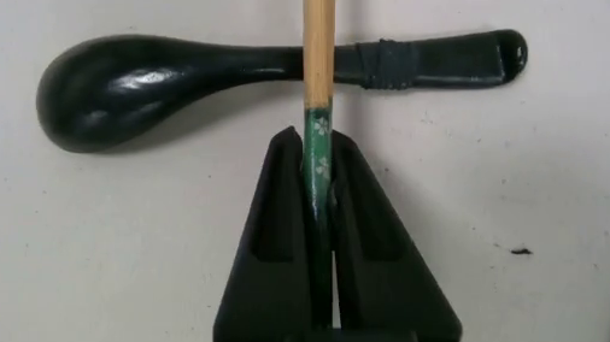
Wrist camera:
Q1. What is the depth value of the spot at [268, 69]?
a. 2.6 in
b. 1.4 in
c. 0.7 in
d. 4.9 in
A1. d

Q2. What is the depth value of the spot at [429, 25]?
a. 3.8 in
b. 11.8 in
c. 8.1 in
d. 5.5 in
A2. d

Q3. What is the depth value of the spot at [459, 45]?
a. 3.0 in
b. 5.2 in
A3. b

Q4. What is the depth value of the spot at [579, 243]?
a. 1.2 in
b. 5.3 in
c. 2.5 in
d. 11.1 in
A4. b

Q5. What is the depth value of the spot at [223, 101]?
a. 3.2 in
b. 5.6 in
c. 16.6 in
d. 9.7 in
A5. b

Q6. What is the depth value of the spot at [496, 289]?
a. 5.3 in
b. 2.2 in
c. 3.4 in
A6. a

